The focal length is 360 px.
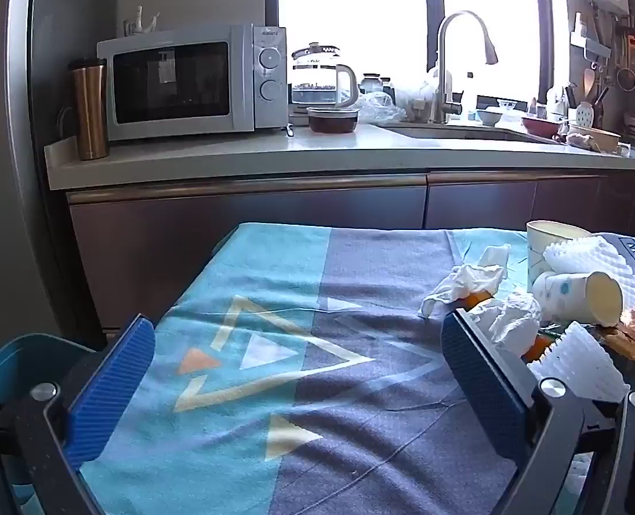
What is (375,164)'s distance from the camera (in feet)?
2.158

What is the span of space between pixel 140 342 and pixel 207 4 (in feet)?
3.886

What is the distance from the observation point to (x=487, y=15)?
1221mm

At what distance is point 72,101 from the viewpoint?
0.525 m

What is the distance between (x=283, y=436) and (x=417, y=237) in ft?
1.122

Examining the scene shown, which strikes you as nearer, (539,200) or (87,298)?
(87,298)

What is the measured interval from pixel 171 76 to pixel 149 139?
0.164 m

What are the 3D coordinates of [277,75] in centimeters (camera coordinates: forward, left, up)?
(73.2, 8.8, 41.3)

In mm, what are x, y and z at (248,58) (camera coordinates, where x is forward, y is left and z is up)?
(664, 145, 422)

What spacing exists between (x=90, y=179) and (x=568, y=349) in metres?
0.710

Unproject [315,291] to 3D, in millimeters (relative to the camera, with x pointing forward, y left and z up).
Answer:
(359, 2, -34)

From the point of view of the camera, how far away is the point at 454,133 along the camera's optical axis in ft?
3.735

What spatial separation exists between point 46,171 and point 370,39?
3.939ft

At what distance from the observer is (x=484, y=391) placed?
83mm

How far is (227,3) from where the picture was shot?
0.907m

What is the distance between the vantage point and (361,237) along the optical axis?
476 millimetres

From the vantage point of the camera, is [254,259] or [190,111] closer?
[254,259]

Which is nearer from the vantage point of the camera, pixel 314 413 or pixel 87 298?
pixel 314 413

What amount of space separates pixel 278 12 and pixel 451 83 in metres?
0.689

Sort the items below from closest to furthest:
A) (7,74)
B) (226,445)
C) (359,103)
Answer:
(226,445) → (7,74) → (359,103)

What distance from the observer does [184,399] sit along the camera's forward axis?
224 millimetres

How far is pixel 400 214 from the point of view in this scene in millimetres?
715

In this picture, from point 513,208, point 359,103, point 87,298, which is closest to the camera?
point 87,298
